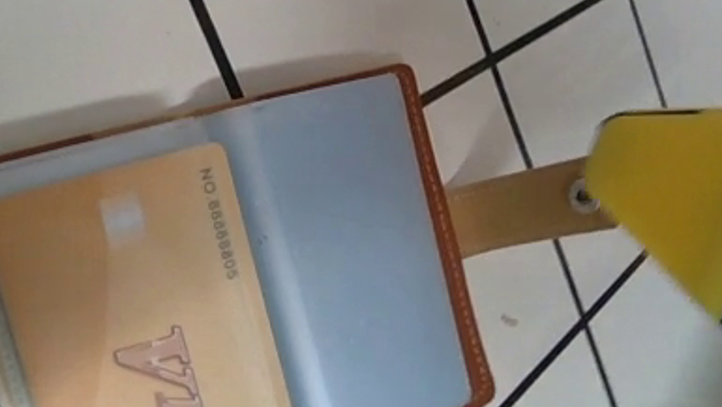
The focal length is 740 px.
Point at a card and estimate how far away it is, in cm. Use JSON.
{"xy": [145, 317], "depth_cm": 15.3}
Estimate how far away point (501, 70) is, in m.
0.25
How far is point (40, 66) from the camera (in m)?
0.16
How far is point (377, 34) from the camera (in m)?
0.22
